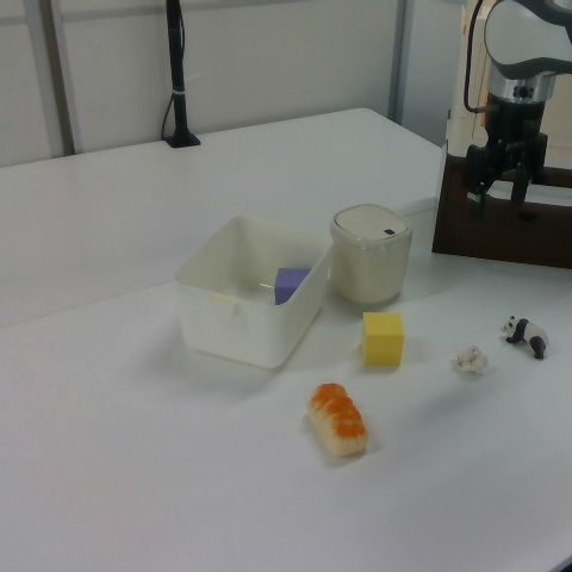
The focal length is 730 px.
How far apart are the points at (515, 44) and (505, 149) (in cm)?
22.4
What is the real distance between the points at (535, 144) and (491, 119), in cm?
10.2
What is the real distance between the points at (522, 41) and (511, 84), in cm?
15.3
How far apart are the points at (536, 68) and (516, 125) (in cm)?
17.6
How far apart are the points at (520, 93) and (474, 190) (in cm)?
13.9
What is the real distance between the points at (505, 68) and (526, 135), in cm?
16.9
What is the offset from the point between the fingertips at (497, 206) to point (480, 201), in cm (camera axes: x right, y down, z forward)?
-3.1, -0.2, -4.5
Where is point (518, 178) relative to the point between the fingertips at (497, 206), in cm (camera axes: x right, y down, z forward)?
3.3, -4.3, 1.1
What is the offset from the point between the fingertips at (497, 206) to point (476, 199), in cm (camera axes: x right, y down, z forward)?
-3.8, -0.5, -4.9
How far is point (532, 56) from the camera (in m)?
0.778
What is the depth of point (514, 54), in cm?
79.1
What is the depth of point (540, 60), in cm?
77.3
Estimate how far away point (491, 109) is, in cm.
97.3
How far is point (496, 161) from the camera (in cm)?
99.5
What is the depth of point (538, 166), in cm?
106.2
